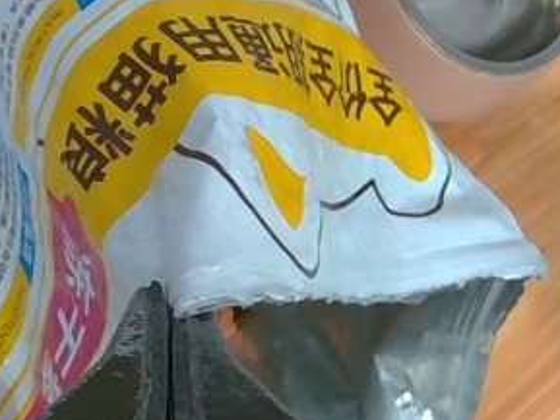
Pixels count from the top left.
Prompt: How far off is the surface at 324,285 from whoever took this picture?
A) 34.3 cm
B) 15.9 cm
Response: B

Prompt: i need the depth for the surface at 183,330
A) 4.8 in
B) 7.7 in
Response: A

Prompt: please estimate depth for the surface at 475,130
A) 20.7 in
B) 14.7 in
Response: A

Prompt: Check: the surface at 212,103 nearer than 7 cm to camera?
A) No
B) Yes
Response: A

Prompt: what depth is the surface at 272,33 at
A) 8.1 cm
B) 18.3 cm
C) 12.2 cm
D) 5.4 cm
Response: B

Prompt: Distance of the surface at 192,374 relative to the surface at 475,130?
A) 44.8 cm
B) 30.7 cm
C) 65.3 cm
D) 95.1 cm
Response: A

